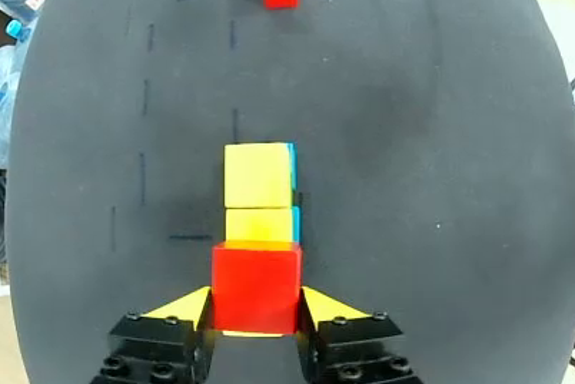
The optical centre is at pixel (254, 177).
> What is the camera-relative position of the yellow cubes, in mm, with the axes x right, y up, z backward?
(2, 1, -142)
